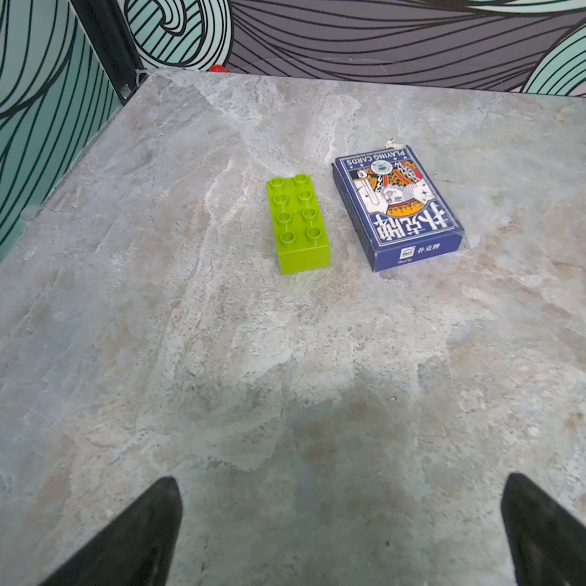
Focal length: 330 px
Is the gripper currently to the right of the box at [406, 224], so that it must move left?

no

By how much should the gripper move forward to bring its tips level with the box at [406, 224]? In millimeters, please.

Approximately 144 mm.

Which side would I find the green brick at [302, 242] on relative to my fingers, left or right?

Going by the photo, left.

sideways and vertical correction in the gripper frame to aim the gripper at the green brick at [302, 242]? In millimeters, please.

The gripper should go 23 mm to the left and 26 mm up.

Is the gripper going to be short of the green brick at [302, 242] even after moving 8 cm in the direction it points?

yes

